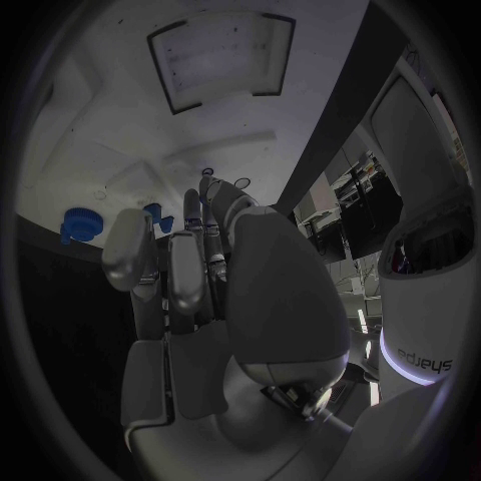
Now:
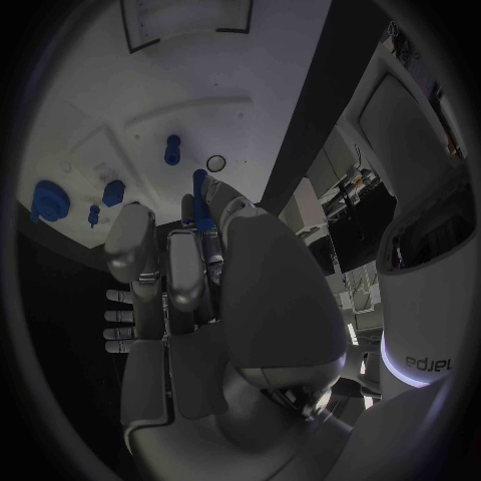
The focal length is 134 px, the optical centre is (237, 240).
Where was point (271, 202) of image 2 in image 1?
[285, 204]
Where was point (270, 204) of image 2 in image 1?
[283, 206]
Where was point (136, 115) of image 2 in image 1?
[174, 154]
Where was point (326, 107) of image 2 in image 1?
[339, 129]
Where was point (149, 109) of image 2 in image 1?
[186, 149]
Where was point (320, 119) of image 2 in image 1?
[333, 138]
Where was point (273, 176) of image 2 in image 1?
[289, 184]
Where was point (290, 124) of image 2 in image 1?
[306, 147]
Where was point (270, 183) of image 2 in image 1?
[286, 190]
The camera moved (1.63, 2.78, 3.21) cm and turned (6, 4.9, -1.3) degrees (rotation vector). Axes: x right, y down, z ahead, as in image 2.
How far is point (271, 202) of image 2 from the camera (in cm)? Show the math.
Match in image 1: (285, 204)
Lens distortion: too large to triangulate
Estimated depth ≈ 27.1 cm
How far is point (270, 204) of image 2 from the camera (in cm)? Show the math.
Match in image 1: (283, 206)
Lens distortion: too large to triangulate
Estimated depth ≈ 27.7 cm
